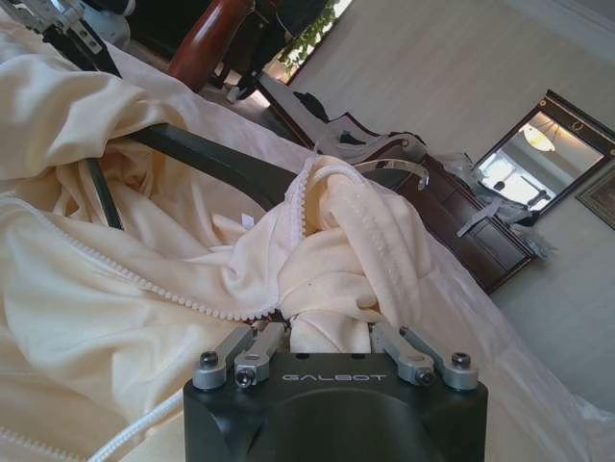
Prompt: Depth check: which is nearer the camera, the surface at (610, 218) or the surface at (319, 89)?
(A) the surface at (319, 89)
(B) the surface at (610, 218)
Response: B

Prompt: Along the viewing direction, how far away is the surface at (550, 89)?
(A) 3.08 m
(B) 1.12 m
(C) 1.85 m
Response: A

Prompt: how far apart the surface at (307, 124) and the surface at (610, 218)
(A) 2.58 m
(B) 0.81 m
(C) 0.46 m
(D) 1.45 m
Response: A

Prompt: Can you tell how far the surface at (307, 124) is from the camera?
(A) 1.82 m
(B) 3.55 m
(C) 6.93 m
(D) 0.93 m
Response: B

Prompt: is the surface at (420, 39) further away than 9 m from cam
(A) Yes
(B) No
Response: B

Prompt: How far back from the lens is the surface at (249, 72)?
(A) 3.85 m
(B) 8.17 m
(C) 36.66 m
(D) 17.30 m
Response: A

Prompt: Let me know the depth of the surface at (372, 102).
(A) 4.05 m
(B) 2.22 m
Response: A

